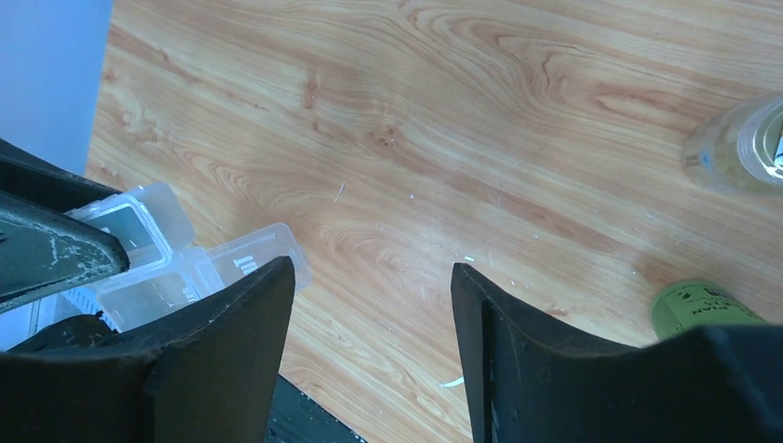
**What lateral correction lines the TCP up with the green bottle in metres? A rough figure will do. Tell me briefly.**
Estimate: 0.18 meters right.

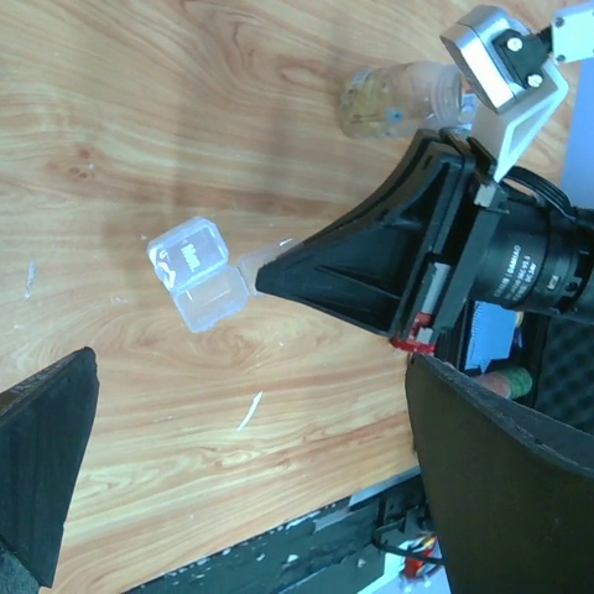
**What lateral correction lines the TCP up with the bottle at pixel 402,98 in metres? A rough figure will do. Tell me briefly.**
Estimate: 0.10 meters right.

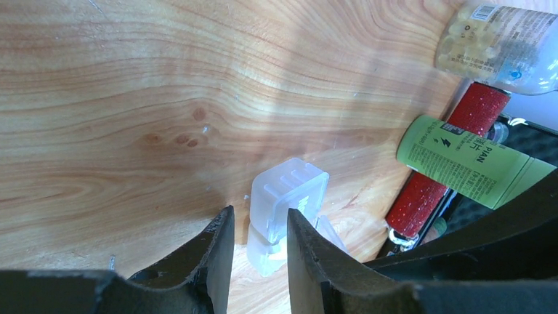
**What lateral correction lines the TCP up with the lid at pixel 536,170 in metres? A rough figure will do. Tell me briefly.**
Estimate: 0.20 meters right.

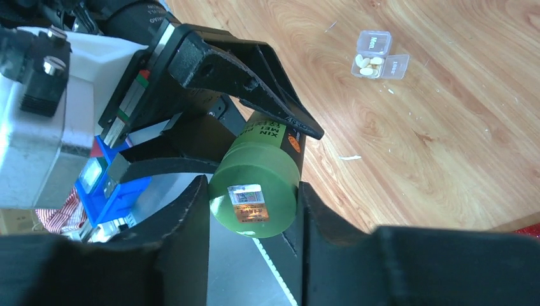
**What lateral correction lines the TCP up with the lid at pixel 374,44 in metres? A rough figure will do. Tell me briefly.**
Estimate: 0.14 meters right.

